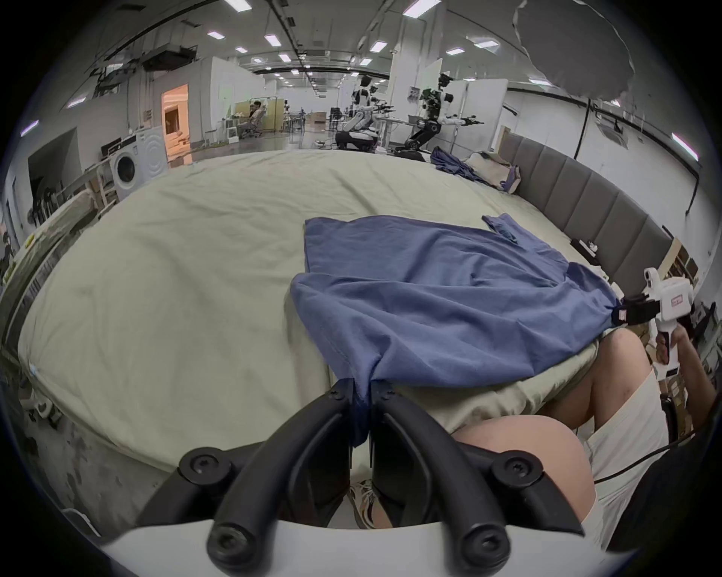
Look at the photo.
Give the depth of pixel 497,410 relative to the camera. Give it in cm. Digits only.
14.4
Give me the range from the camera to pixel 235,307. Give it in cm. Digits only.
19.8
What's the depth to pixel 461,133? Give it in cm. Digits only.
255.9
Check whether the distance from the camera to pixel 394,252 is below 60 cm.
Yes.
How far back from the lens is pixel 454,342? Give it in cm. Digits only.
16.7
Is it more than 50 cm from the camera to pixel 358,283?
No.
